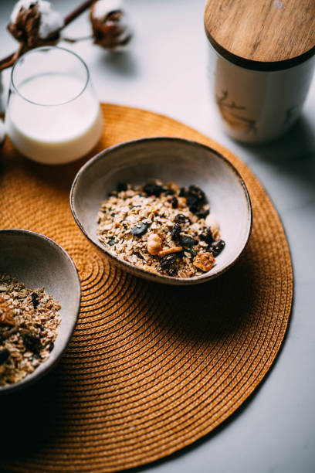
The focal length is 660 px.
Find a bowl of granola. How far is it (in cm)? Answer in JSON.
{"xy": [164, 209], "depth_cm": 54.1}
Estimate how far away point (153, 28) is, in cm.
66.6
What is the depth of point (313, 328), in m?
0.54
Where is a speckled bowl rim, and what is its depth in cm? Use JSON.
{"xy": [133, 267], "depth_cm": 50.0}
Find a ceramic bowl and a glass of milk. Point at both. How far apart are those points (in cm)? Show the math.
Ceramic bowl: at (167, 170), depth ≈ 58.2 cm
Glass of milk: at (52, 107), depth ≈ 54.3 cm
Gap in the image plane ≈ 10.8 cm
Depth gap = 58.2 - 54.3 = 3.9 cm
Straight-line distance = √(gap in the image plane² + depth gap²) = √(10.8² + 3.9²) = 11.5 cm
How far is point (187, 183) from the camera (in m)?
0.58
